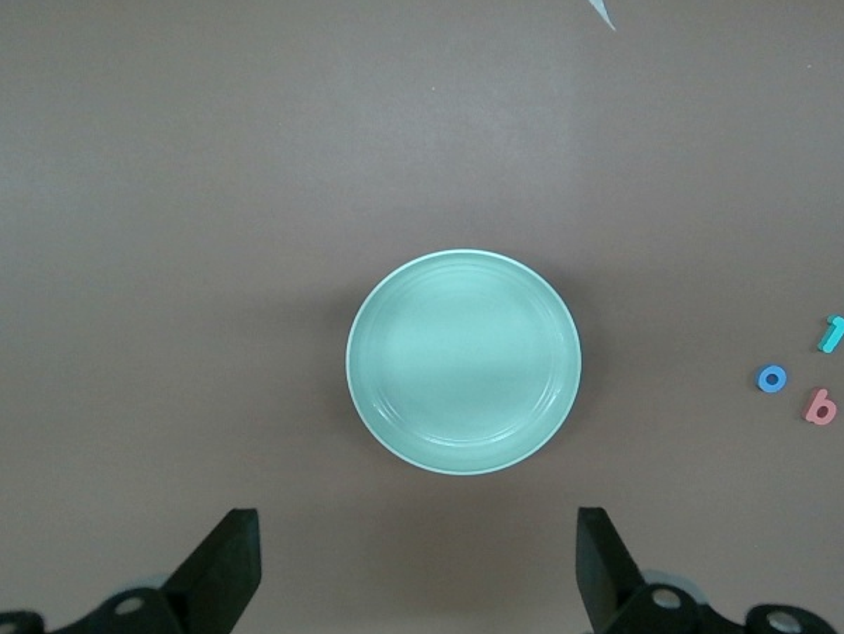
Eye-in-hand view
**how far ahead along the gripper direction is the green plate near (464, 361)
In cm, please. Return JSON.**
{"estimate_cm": 31.5}

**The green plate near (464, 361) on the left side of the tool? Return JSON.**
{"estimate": false}

